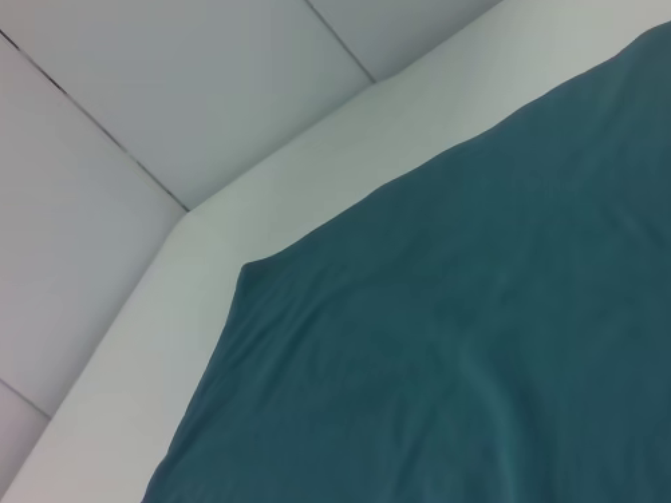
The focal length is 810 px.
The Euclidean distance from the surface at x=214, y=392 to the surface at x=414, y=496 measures 29.0 cm.
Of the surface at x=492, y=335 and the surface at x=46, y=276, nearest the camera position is the surface at x=492, y=335.
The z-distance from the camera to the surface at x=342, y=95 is 101.6 cm.
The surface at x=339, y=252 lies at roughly 68.4 cm from the camera.
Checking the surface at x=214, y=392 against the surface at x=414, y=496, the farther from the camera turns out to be the surface at x=214, y=392.
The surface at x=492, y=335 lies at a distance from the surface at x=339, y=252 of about 25.2 cm.
